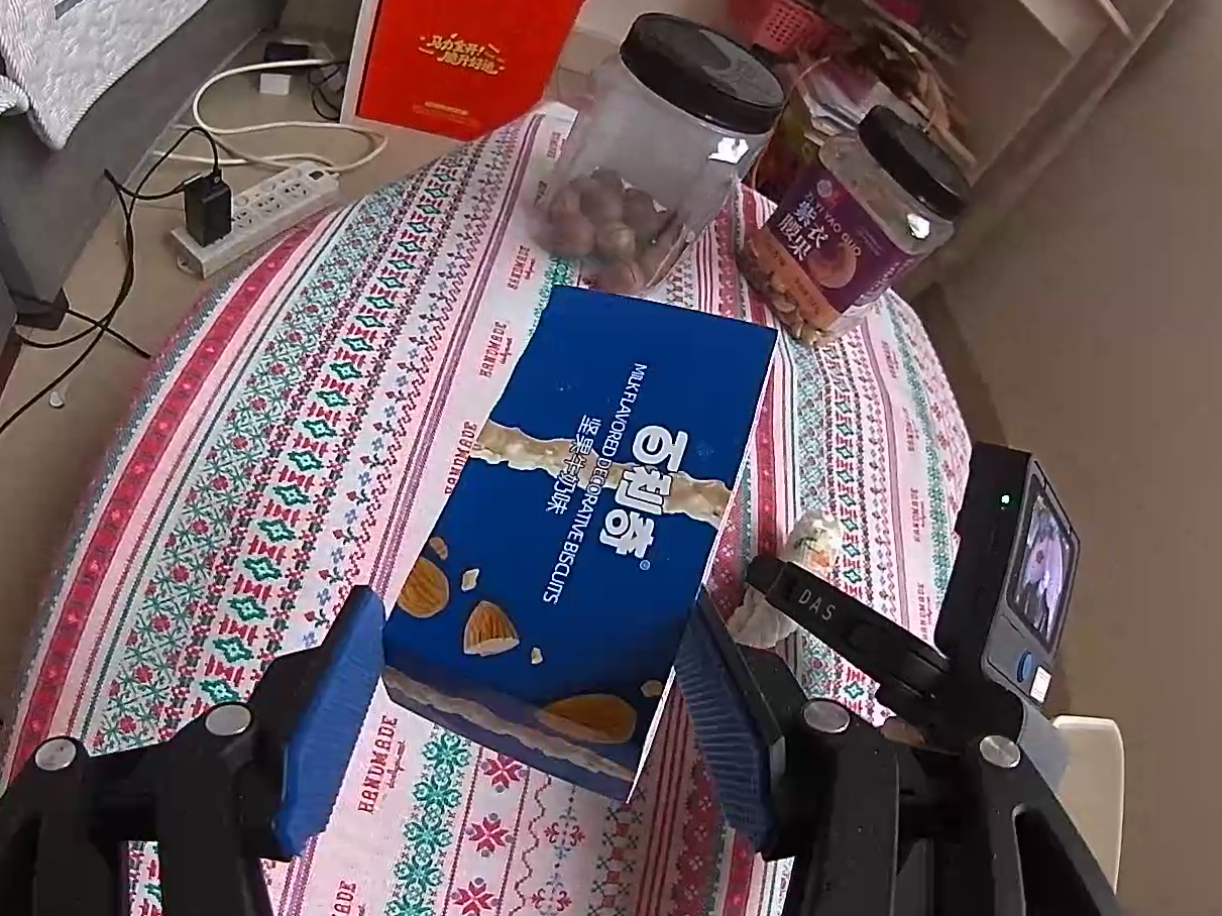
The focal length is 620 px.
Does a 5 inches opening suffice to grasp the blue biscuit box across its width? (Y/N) Y
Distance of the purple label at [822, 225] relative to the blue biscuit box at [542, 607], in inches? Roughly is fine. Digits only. 14
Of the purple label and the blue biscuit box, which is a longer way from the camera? purple label
